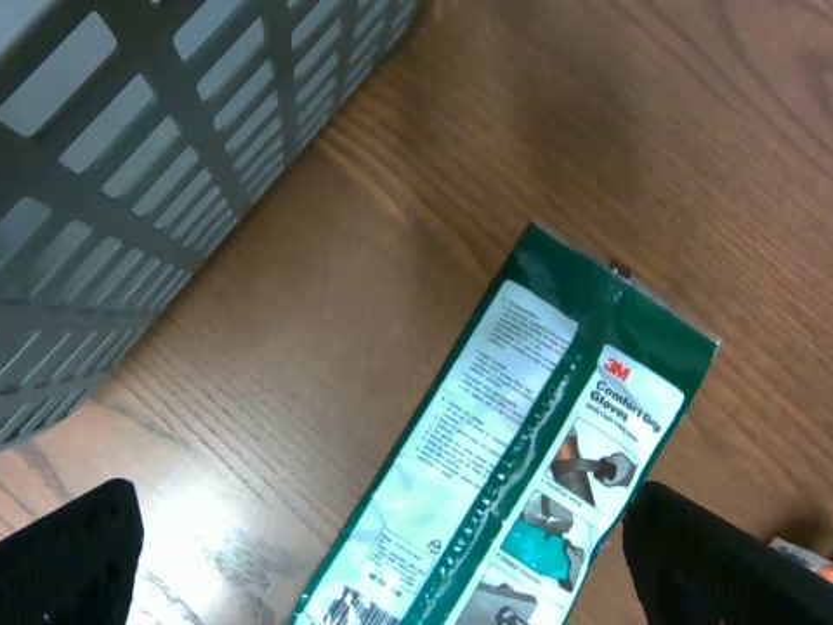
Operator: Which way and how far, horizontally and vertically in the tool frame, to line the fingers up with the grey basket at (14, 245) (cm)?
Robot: left by 8.3 centimetres / up by 3.0 centimetres
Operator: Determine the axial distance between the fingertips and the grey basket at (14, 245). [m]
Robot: ~0.051 metres
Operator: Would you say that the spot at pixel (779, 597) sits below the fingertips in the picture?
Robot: yes
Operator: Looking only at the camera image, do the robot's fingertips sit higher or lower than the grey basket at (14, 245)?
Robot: lower
